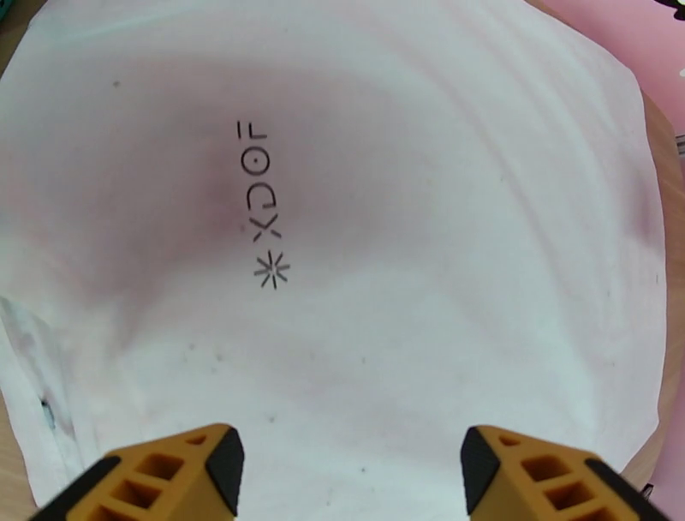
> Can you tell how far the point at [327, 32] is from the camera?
17.4 cm
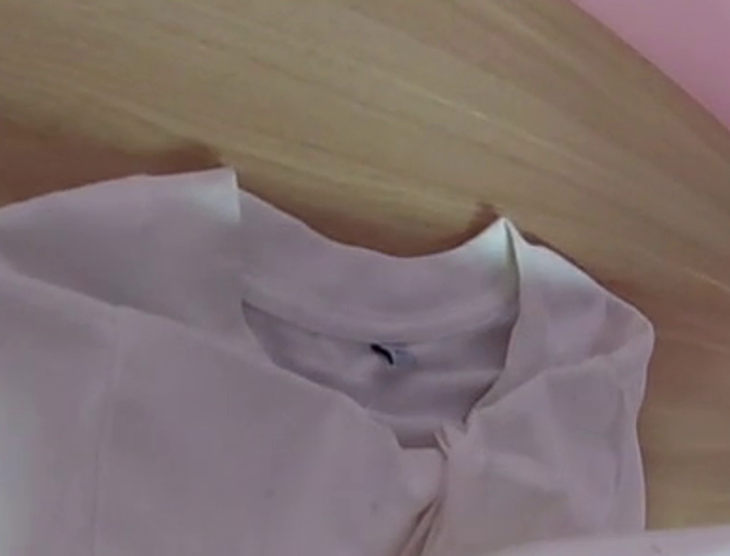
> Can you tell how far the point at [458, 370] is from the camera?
31.4 cm
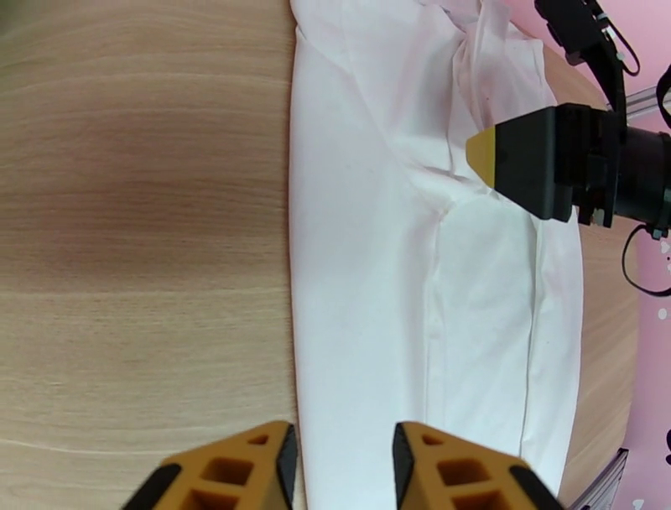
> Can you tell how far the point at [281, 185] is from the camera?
19.6 cm
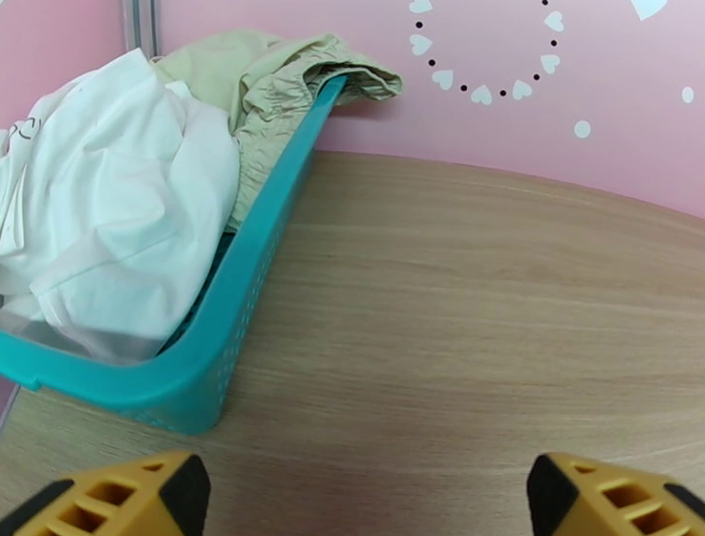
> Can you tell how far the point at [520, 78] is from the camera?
36.3 cm
